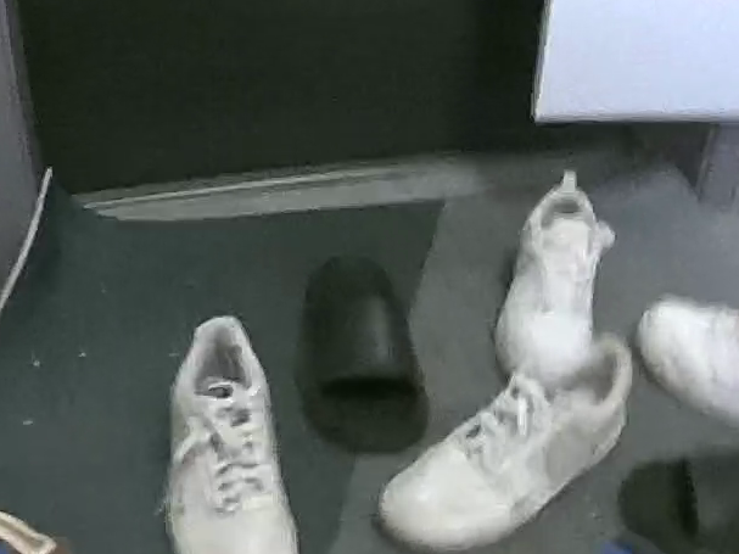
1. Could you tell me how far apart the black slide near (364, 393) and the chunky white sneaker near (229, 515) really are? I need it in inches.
9.0
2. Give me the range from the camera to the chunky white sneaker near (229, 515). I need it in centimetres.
74.0
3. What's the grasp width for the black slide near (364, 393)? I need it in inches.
4.6
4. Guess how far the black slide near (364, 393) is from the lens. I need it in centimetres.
90.9
